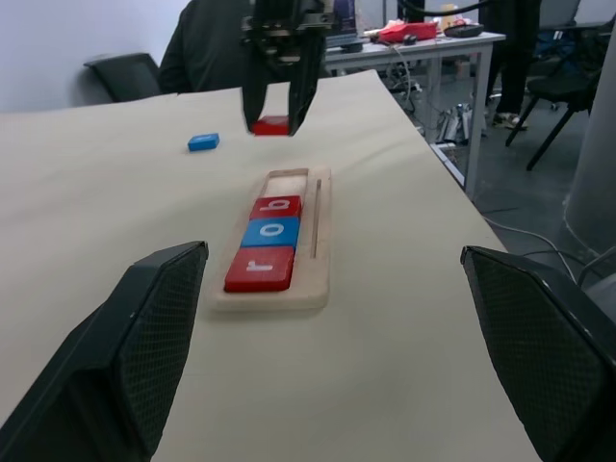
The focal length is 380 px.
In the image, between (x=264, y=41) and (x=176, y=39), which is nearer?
(x=264, y=41)

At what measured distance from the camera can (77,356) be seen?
0.187 feet

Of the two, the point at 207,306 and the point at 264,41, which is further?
the point at 264,41

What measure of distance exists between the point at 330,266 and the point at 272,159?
18.6 cm

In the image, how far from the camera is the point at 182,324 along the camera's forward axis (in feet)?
0.272

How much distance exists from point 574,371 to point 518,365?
0.015m

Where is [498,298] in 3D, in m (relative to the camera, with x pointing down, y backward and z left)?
(0.015, -0.085, -0.043)

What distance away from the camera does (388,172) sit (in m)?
0.316

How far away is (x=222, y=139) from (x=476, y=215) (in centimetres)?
31.5

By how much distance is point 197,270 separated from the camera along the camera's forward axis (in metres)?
0.097

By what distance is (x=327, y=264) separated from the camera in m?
0.200

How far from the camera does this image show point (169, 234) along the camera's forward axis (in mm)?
266

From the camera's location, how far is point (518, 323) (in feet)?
0.249

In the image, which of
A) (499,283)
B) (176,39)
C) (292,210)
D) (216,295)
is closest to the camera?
(499,283)

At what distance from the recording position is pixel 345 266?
0.212m

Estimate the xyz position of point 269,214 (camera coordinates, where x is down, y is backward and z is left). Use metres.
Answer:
(-0.012, -0.246, 0.024)

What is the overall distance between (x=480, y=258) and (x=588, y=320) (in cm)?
3.4

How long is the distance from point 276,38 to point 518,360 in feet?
0.830

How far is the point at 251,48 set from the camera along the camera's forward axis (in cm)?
26.9

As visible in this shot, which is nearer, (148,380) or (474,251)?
(148,380)

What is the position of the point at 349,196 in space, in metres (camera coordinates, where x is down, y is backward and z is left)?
(-0.027, -0.286, -0.033)

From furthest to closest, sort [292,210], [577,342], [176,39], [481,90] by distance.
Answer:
[481,90] > [176,39] > [292,210] > [577,342]

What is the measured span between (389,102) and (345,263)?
375 mm
